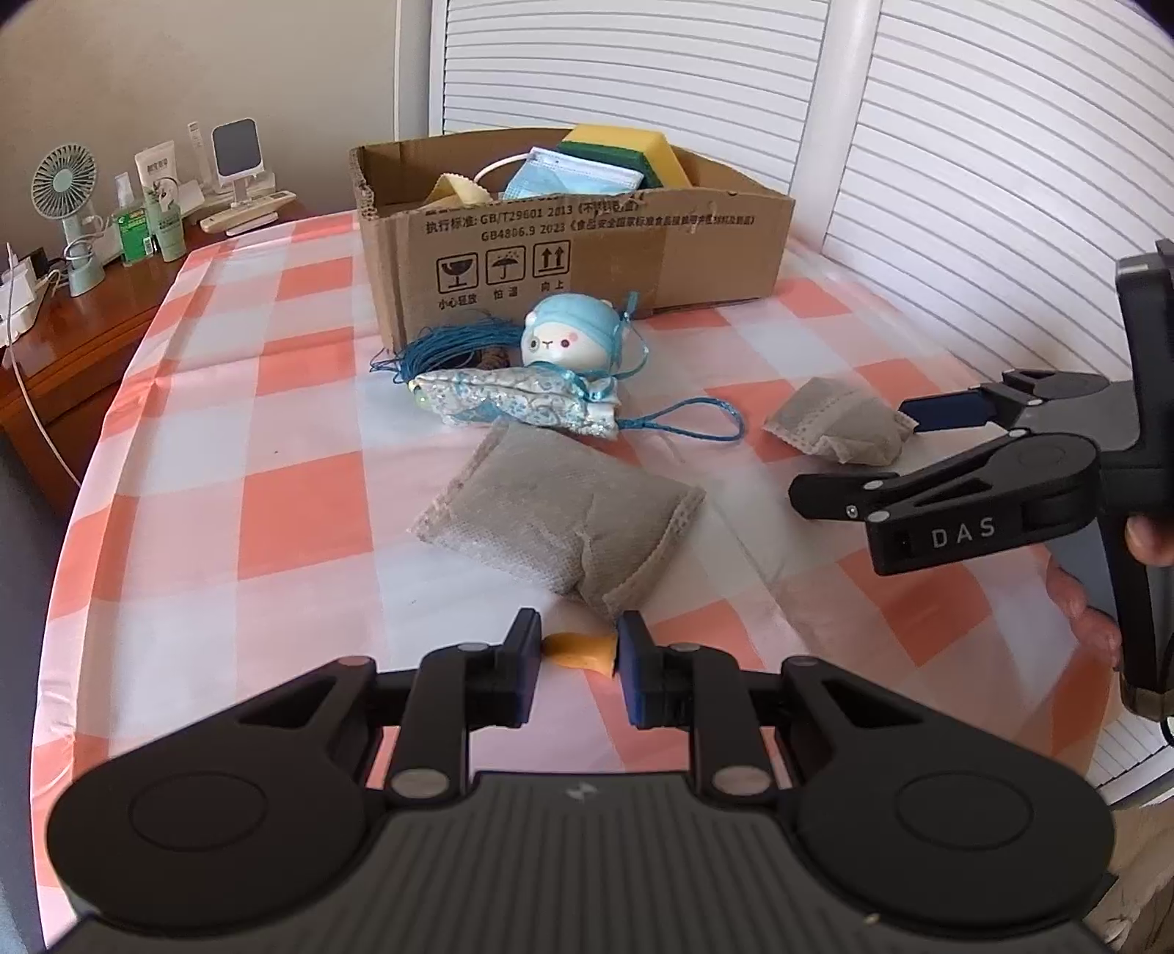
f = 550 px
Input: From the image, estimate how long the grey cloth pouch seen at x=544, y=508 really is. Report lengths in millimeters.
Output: 81 mm.
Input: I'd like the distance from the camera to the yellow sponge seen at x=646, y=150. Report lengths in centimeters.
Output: 31.4 cm.
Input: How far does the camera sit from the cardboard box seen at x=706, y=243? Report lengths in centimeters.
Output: 28.6 cm.
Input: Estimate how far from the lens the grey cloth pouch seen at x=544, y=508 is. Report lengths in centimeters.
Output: 18.9 cm.
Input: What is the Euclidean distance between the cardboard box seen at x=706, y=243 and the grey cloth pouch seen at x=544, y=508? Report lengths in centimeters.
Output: 19.8 cm.
